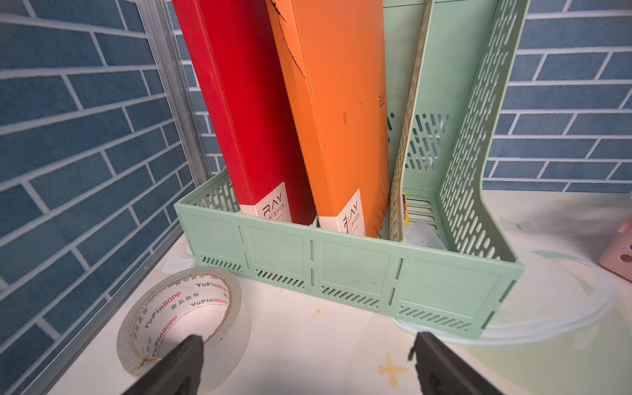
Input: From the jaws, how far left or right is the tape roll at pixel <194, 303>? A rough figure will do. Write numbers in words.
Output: five inches left
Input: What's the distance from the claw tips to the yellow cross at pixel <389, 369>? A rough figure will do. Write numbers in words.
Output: five inches
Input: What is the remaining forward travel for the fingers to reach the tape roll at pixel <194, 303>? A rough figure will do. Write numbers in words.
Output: four inches
